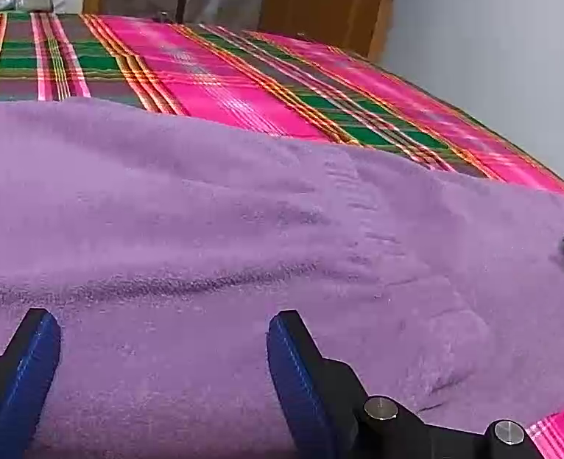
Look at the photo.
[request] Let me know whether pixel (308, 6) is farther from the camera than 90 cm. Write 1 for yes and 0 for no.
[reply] 1
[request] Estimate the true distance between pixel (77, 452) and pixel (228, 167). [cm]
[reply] 13
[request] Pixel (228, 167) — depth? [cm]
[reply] 19
